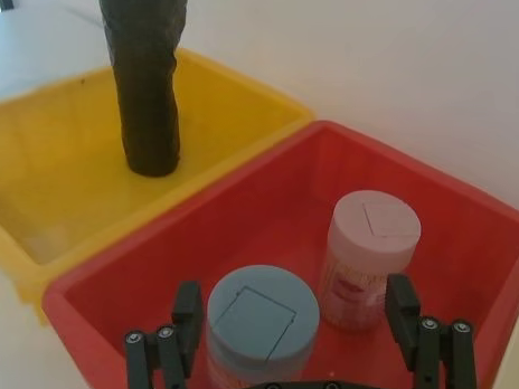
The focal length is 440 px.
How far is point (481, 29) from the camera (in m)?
0.319
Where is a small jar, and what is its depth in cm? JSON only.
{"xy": [374, 235], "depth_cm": 24.0}
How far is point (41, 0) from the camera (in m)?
0.719
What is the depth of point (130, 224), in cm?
24.7
